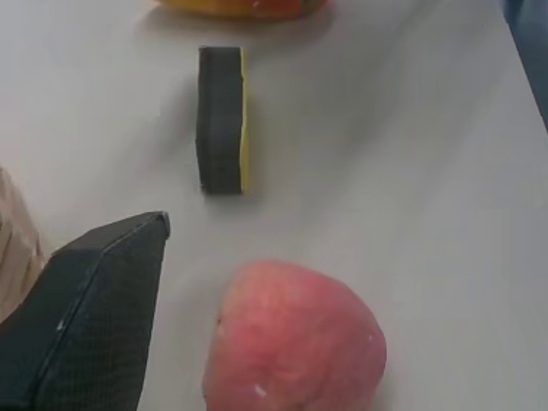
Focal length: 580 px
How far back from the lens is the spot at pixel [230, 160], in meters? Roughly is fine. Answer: 0.24 m
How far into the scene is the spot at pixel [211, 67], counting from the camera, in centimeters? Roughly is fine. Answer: 26 cm
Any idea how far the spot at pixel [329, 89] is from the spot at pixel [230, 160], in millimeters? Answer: 77 mm
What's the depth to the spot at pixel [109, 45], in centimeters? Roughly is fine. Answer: 31 cm
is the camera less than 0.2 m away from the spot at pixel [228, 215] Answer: no
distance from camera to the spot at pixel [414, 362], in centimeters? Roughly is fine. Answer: 20 cm
